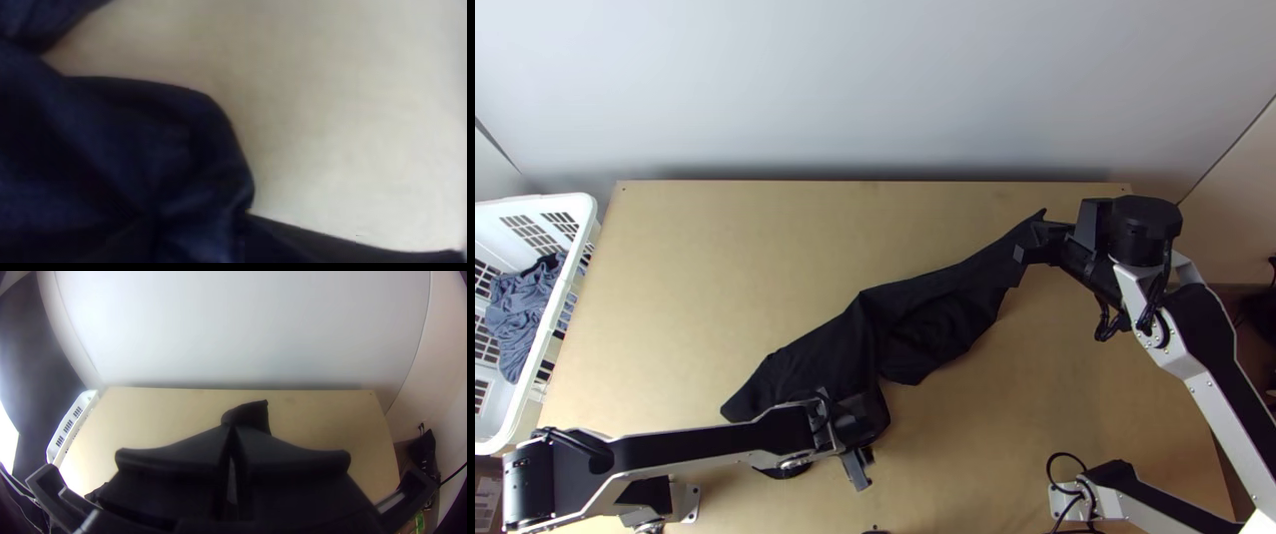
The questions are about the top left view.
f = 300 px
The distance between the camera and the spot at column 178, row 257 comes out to 104 millimetres.
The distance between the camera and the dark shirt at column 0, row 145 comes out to 97 millimetres.
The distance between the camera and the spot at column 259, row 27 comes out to 140 millimetres.
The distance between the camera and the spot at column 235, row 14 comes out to 140 millimetres.
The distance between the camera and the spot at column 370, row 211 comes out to 129 millimetres.
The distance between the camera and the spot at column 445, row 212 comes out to 138 millimetres.
